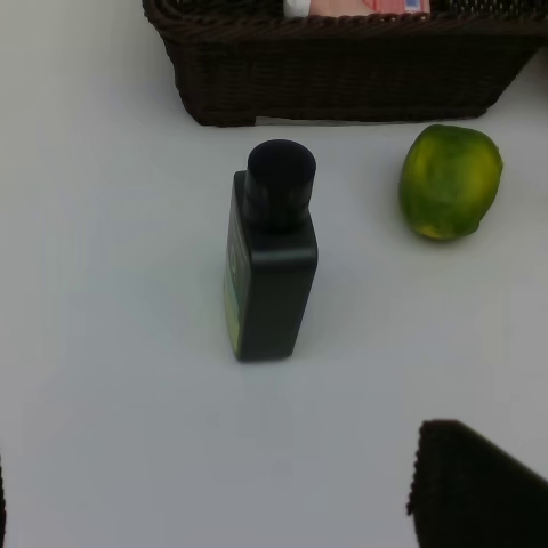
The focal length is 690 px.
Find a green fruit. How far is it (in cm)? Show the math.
Location: (452, 166)
Edges: (437, 239), (461, 128)
Size in the image = √((461 - 437)² + (239 - 128)²) = 114 px
Physical size ≈ 7.4 cm
Depth = focal length × physical size / size in the image = 690 × 7.4 / 114 = 44.8 cm
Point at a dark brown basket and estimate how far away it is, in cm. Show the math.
Location: (249, 63)
Edges: (174, 63), (524, 63)
Size in the image = 524 - 174 = 350 px
Physical size ≈ 24.2 cm
Depth = focal length × physical size / size in the image = 690 × 24.2 / 350 = 47.7 cm
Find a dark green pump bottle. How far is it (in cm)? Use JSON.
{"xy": [272, 244], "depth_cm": 33.5}
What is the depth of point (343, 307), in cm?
43.8
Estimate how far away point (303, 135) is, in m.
0.532
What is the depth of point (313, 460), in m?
0.378
